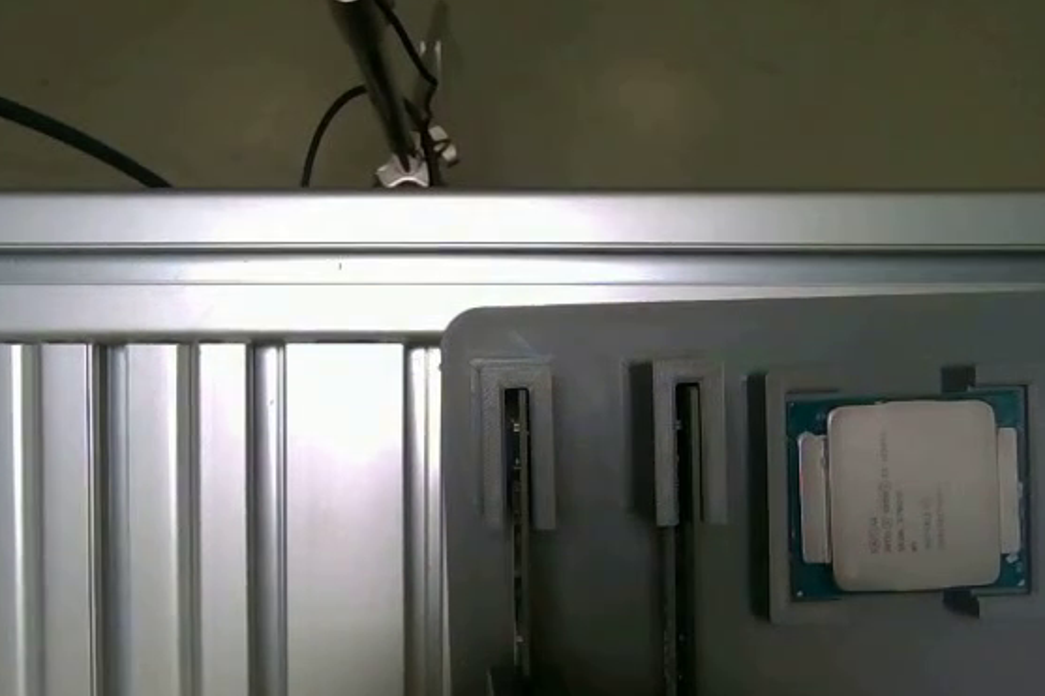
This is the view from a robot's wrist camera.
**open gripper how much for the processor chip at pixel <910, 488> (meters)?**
Best guess: 0.039 m.

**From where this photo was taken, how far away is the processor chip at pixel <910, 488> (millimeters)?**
Somewhere near 162 mm.

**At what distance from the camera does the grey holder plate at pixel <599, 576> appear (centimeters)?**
I'd say 17.5 cm.

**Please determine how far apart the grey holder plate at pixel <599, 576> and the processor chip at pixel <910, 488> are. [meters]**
0.072 m

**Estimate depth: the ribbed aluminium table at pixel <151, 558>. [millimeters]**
Roughly 186 mm from the viewpoint.

